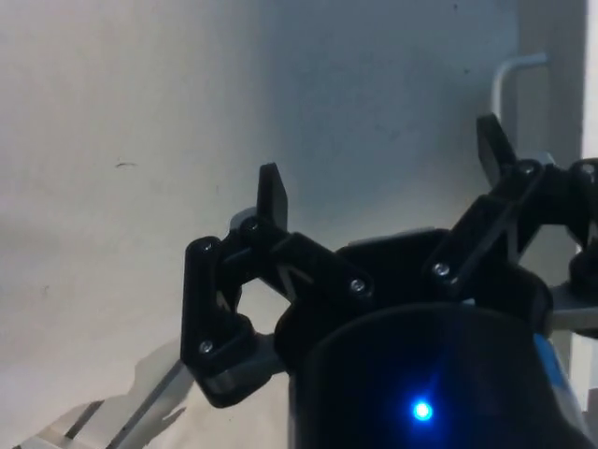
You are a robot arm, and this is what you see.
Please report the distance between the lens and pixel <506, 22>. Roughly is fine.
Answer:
527 millimeters
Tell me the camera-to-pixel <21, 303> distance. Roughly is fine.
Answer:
486 millimeters
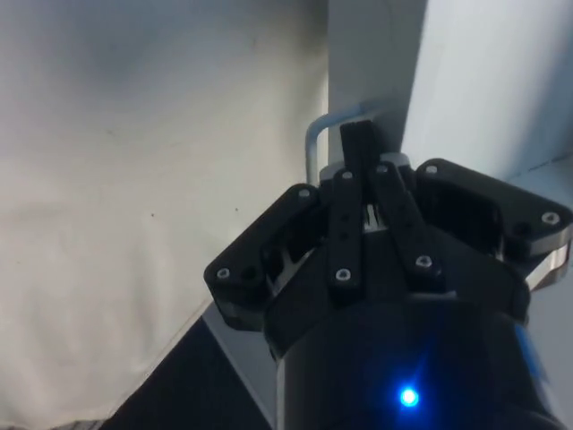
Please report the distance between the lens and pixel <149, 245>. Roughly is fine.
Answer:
660 millimeters
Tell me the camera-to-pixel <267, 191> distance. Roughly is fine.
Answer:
723 millimeters
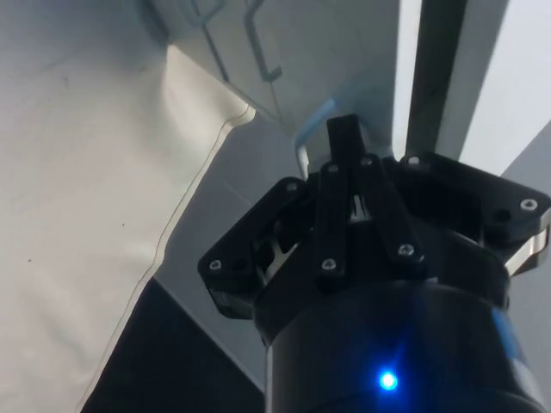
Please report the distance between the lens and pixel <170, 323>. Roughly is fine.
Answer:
1584 millimeters
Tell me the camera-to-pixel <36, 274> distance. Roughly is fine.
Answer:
630 millimeters
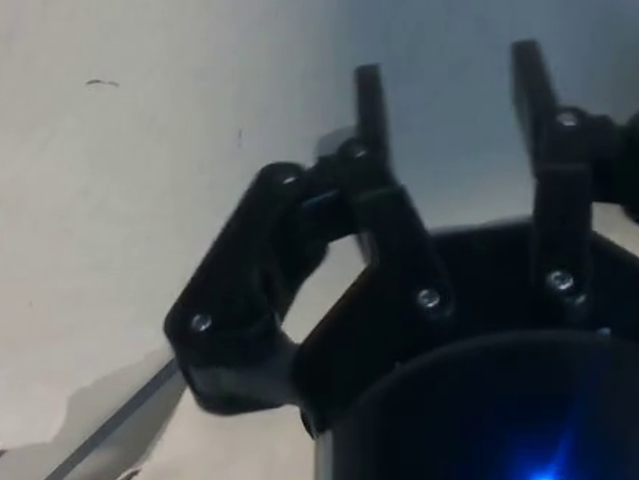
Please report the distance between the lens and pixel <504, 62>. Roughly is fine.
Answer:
516 millimeters
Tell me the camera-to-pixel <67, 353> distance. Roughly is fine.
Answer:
509 millimeters
